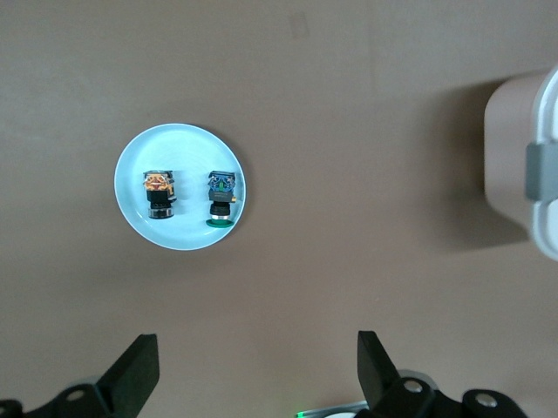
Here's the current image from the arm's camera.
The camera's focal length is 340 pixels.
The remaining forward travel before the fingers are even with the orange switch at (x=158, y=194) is 0.313 m.
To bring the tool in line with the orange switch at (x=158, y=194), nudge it left.
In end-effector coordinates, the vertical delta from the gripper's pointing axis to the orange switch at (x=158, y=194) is 0.060 m up.
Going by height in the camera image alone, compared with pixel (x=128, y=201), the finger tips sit lower.
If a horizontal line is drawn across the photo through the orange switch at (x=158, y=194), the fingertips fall below it.
